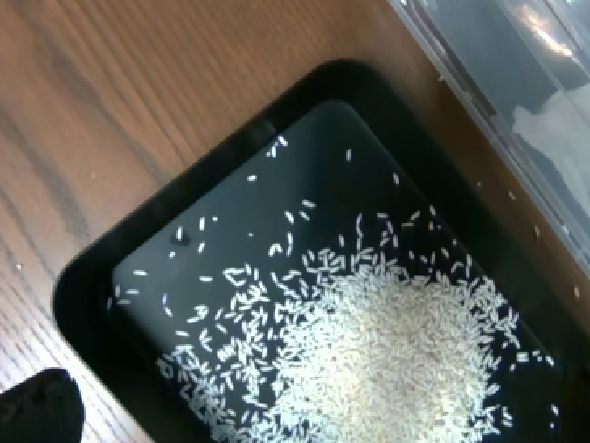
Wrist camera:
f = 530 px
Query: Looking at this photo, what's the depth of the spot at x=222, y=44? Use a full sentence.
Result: By my estimate, the spot at x=222, y=44 is 28 cm from the camera.
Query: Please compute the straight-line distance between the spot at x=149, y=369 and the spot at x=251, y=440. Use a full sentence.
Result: The segment joining the spot at x=149, y=369 and the spot at x=251, y=440 has a length of 6 cm.
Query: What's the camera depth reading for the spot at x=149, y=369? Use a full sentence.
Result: By my estimate, the spot at x=149, y=369 is 27 cm from the camera.
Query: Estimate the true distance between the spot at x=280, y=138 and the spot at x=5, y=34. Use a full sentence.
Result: Taking depth into account, the spot at x=280, y=138 and the spot at x=5, y=34 are 15 cm apart.
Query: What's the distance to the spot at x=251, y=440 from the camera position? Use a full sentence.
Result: Along the camera's viewing axis, the spot at x=251, y=440 is 28 cm out.
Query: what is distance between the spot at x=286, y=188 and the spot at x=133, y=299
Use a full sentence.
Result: The spot at x=133, y=299 lies at a distance from the spot at x=286, y=188 of about 10 cm.
